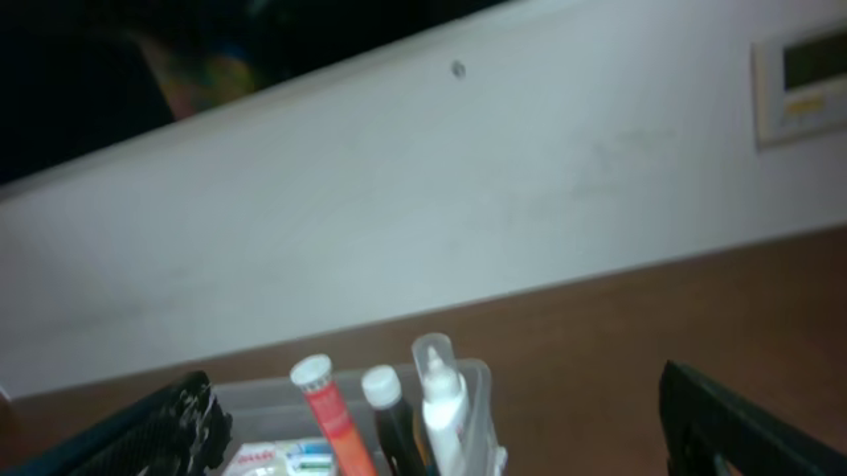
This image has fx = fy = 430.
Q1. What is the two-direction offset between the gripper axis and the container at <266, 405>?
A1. The gripper should go 0.159 m to the left and 0.270 m down.

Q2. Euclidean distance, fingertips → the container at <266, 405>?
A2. 0.404 m in a straight line.

